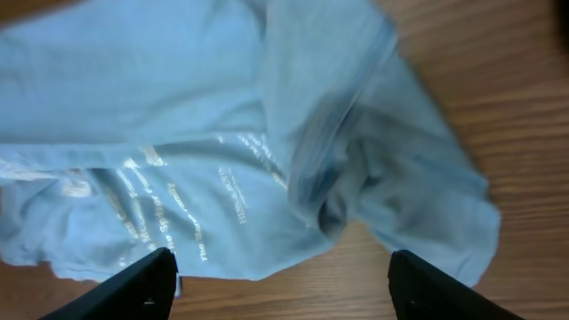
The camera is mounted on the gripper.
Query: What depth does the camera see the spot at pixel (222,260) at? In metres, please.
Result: 0.299
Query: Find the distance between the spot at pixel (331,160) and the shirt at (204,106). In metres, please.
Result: 0.118
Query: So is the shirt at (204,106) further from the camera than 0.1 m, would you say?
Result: Yes
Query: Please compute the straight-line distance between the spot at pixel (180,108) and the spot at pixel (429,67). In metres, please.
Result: 0.202
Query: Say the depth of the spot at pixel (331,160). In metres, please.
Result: 0.224
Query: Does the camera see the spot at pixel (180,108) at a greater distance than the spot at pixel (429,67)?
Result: Yes
